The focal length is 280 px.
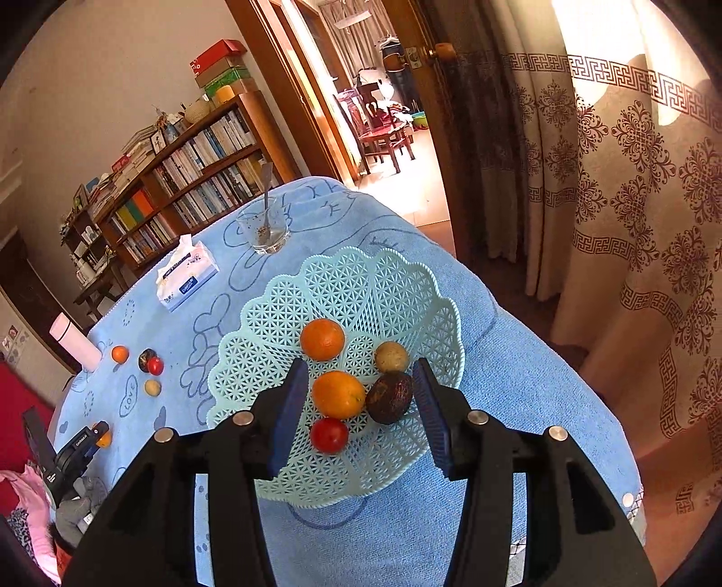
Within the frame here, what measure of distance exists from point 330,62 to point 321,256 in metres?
4.510

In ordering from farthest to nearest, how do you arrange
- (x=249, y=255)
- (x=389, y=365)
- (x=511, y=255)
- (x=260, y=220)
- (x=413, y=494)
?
(x=511, y=255) > (x=249, y=255) > (x=260, y=220) > (x=389, y=365) > (x=413, y=494)

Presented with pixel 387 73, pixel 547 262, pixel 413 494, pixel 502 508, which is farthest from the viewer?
pixel 387 73

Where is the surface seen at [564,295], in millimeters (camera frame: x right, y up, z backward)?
(580, 0, -622)

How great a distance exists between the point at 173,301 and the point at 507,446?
0.521m

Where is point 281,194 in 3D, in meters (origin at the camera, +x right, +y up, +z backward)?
(-0.162, 0.217, -0.550)

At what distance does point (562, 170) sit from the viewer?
1.795 feet

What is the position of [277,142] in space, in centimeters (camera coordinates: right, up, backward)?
(-38.8, 74.4, -116.0)

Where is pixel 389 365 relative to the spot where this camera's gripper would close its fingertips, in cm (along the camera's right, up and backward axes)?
(2.2, -1.4, -6.9)

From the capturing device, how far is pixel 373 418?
181 mm

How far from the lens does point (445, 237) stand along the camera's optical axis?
1.548 metres

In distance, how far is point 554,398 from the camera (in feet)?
0.474

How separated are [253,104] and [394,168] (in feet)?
6.135

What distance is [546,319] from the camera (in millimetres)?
855

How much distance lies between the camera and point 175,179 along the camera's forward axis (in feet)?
4.067

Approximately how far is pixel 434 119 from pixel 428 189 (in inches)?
62.45

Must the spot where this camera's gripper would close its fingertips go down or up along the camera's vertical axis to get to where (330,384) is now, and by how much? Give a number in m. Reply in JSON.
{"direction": "down", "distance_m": 0.027}

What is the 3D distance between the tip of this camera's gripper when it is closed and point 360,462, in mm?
84

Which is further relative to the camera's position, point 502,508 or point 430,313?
point 430,313

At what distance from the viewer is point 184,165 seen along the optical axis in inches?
46.55

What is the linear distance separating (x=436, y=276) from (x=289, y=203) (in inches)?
14.51

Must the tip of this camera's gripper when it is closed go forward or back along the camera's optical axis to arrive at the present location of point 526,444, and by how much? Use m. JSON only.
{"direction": "back", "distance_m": 0.063}

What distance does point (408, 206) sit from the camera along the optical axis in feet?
6.391

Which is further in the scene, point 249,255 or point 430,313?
point 249,255

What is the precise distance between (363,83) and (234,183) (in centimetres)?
369.1

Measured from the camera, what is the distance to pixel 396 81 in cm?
330.9

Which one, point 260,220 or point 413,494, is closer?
point 413,494
